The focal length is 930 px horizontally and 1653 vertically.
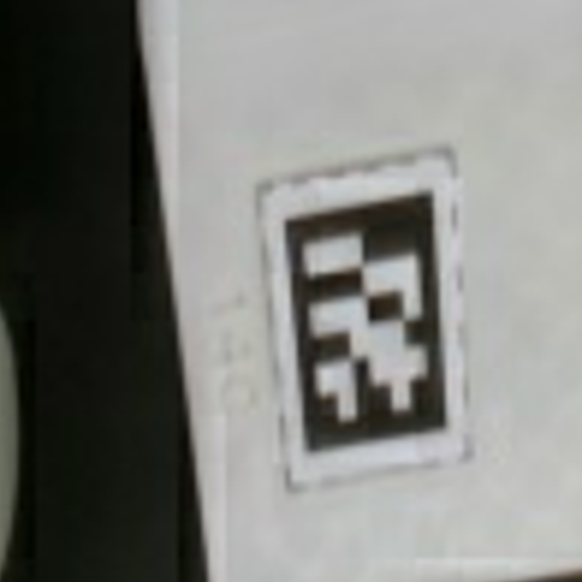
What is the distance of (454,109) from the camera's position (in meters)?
0.12

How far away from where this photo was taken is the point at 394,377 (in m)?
0.13

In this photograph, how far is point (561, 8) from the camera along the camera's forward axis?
11.6cm

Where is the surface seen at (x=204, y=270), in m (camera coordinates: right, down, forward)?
(-0.011, -0.002, 0.129)

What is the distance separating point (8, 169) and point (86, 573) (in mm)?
38

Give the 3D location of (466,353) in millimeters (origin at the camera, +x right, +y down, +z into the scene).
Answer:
(24, 5, 127)

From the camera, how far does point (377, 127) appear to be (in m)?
0.12

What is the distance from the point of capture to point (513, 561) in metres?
0.13

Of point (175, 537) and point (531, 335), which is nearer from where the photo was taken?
point (531, 335)

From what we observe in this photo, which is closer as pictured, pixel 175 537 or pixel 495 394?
pixel 495 394

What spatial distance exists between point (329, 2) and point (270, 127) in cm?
1.2

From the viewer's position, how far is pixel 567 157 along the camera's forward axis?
11.9 centimetres

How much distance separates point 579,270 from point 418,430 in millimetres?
25

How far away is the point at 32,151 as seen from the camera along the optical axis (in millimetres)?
142

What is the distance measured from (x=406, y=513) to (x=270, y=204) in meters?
0.03

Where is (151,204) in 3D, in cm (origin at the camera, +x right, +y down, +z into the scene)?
(-2.0, -0.7, 14.1)

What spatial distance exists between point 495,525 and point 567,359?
0.057 ft

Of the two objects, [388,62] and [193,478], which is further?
[193,478]

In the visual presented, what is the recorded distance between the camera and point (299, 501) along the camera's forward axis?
134mm

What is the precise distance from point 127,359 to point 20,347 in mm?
16

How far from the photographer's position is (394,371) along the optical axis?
0.422 feet
